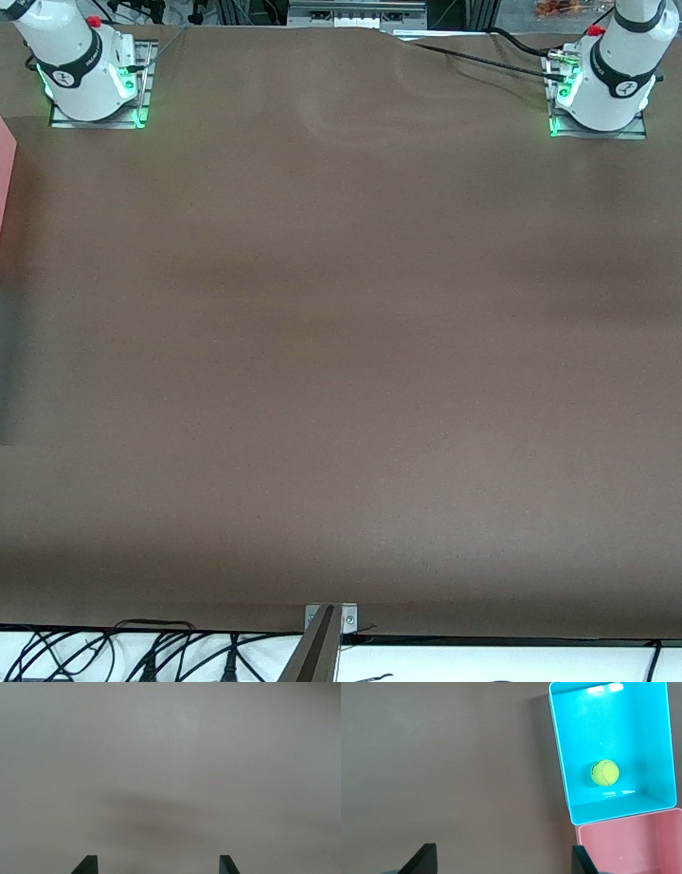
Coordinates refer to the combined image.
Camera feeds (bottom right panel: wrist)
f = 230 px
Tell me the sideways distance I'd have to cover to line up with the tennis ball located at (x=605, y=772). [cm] That's 21.2 centimeters right.
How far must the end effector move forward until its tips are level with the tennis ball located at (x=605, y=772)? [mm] 379 millimeters ahead.
